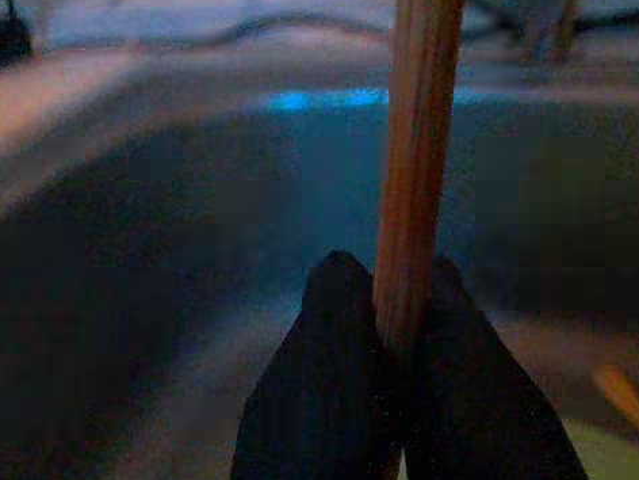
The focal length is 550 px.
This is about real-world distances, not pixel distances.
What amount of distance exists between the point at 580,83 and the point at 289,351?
27.6 cm

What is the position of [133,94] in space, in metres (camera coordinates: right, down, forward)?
(-0.115, -0.091, 0.340)

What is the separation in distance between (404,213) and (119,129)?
27.3 centimetres

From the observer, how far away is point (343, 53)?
359mm

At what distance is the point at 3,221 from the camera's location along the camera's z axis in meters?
0.24

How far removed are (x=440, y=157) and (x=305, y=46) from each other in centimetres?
33.9

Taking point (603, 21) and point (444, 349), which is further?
point (603, 21)

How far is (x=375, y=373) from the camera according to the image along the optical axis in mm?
66

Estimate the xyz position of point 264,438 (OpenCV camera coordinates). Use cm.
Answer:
(-0.6, 2.2, 6.1)

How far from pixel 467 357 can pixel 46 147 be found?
0.929ft

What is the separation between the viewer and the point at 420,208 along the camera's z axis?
0.07 m

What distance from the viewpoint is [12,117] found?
33.5 cm

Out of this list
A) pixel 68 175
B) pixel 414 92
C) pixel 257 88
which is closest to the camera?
pixel 414 92

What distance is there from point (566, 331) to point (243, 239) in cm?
21.6

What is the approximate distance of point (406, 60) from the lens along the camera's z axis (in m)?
0.07

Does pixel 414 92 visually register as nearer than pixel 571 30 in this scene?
Yes

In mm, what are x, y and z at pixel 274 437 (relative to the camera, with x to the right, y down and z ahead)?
(-5, 22, 60)

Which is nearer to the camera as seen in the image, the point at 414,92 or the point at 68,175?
the point at 414,92

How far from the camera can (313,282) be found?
8.2 cm

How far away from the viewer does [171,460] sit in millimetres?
316

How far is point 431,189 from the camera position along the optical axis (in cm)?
6.8

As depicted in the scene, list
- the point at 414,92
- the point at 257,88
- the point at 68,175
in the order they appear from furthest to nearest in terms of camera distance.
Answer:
the point at 257,88 > the point at 68,175 > the point at 414,92

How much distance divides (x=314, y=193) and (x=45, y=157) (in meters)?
0.15
